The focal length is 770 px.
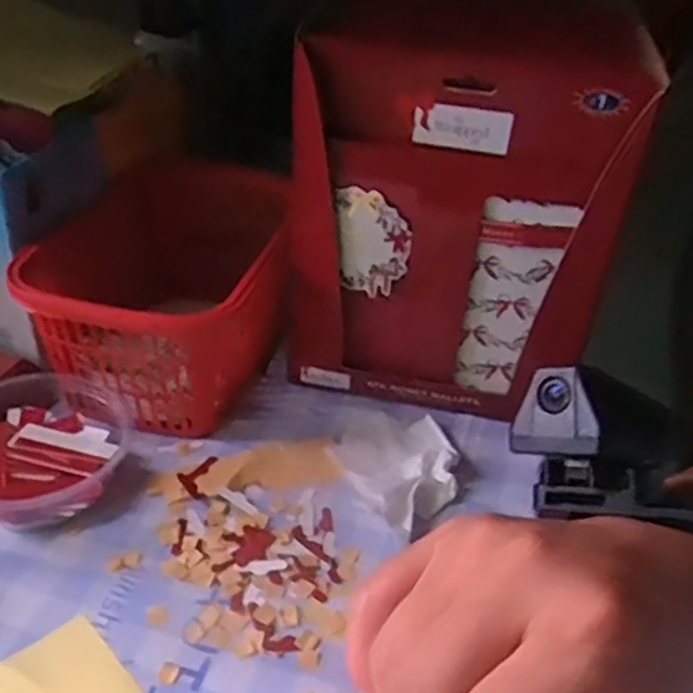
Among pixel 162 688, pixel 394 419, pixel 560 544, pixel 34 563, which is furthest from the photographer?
pixel 394 419

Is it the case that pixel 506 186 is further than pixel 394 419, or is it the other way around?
pixel 394 419

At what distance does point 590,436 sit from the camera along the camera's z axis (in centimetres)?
23.3

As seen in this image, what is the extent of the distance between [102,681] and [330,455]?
19.6cm

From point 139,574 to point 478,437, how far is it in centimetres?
24.3

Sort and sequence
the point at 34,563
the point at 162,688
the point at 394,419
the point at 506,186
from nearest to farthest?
1. the point at 162,688
2. the point at 34,563
3. the point at 506,186
4. the point at 394,419

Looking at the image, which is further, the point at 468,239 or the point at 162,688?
the point at 468,239

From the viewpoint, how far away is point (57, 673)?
14.49 inches

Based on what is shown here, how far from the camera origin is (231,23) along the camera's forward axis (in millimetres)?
1900

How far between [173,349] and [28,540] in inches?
5.42

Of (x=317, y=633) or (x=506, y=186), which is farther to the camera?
(x=506, y=186)

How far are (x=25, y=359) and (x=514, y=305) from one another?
340mm

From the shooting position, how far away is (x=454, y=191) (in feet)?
1.533

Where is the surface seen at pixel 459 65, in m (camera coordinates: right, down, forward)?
(0.061, -0.153, 0.425)

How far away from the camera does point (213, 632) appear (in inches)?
15.55

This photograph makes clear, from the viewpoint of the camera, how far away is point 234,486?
47.5 centimetres

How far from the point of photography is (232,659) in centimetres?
38.5

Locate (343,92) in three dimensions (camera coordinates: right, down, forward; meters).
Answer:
(-0.002, -0.148, 0.451)

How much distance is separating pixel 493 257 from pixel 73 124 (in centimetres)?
30.0

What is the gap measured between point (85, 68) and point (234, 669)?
426mm

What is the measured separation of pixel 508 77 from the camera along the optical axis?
0.420 metres

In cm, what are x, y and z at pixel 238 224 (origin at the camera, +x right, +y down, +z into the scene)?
(-8.7, -9.8, 61.8)

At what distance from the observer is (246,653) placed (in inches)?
15.25
